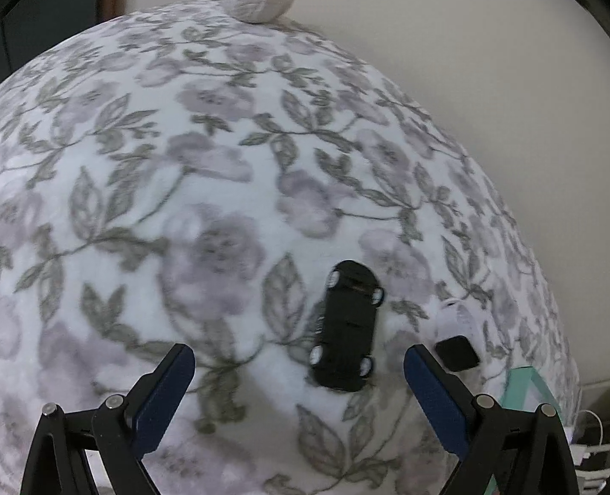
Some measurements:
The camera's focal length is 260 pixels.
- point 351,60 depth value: 330 millimetres.
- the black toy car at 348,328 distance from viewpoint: 136 millimetres.
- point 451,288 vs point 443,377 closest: Point 443,377.
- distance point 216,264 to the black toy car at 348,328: 83 millimetres.
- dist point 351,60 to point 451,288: 356 millimetres.
